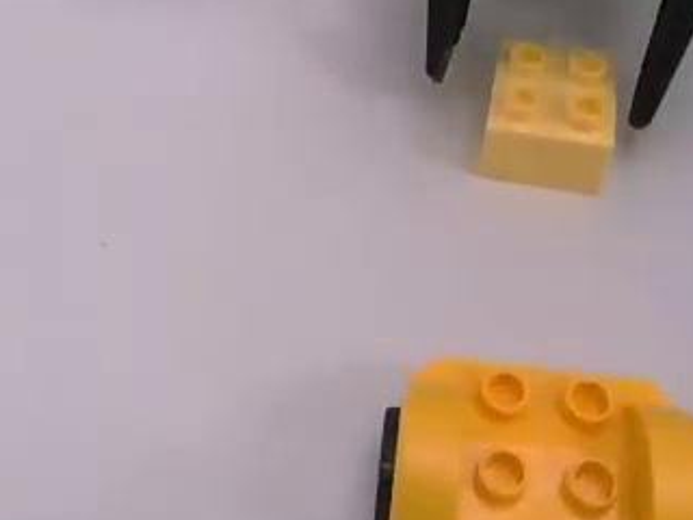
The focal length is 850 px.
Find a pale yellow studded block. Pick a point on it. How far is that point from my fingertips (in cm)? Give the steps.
Where the fingertips would meet: at (362, 514), depth: about 9.5 cm
Pale yellow studded block: at (548, 128), depth: about 21.3 cm
Forward = object depth - fingertip depth = 21.3 - 9.5 = 11.8 cm
Right of the fingertips: about 4.7 cm
Down from the fingertips: about -5.4 cm
Straight-line distance = sqrt(forward^2 + right^2 + down^2) = sqrt(11.8^2 + 4.7^2 + (-5.4)^2) = 13.8 cm
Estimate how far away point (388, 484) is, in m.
0.157
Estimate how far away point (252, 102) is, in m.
0.243
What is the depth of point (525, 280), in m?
0.206
